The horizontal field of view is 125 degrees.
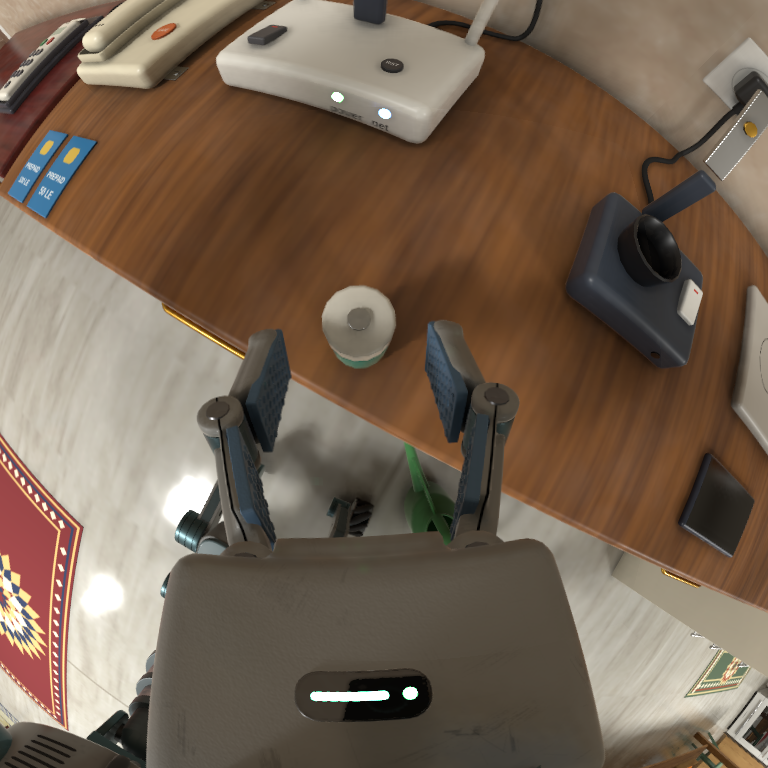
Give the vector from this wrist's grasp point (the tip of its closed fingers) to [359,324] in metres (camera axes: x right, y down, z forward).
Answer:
(0.000, -0.018, 0.009)

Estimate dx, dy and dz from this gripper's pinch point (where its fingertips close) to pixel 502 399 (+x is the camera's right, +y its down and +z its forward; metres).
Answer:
(0.046, 0.012, -0.035)

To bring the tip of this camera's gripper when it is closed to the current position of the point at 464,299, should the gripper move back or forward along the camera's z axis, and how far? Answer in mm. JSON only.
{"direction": "forward", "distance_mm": 74}

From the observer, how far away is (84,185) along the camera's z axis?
0.195m

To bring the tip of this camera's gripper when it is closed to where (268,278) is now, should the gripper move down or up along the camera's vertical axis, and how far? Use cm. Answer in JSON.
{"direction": "up", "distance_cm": 5.8}

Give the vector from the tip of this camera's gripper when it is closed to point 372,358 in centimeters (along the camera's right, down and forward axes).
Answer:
(0.5, -0.5, 3.0)

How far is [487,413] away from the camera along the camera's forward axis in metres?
0.098

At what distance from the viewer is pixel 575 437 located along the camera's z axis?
8.30 inches

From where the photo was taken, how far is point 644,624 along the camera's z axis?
1.055 metres

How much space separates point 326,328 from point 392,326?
0.028 meters

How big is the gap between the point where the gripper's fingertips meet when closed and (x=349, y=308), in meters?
0.027

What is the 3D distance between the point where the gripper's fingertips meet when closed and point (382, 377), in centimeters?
6.9

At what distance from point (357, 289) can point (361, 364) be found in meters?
0.045

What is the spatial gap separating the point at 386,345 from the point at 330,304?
3.0 cm

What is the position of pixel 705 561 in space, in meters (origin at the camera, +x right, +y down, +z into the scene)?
(0.324, 0.179, 0.217)

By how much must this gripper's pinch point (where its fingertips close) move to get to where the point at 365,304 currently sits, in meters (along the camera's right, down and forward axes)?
(0.003, -0.027, 0.011)

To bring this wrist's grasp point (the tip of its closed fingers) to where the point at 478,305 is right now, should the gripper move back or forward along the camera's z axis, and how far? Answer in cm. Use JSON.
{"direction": "forward", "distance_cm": 7.4}

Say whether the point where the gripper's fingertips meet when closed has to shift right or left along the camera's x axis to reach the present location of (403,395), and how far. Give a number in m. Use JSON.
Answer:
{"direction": "right", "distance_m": 0.022}

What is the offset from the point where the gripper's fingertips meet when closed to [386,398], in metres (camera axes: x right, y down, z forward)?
(0.012, 0.015, 0.068)

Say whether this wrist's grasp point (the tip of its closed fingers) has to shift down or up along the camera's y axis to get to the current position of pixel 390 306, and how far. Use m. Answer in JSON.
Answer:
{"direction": "up", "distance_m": 0.026}
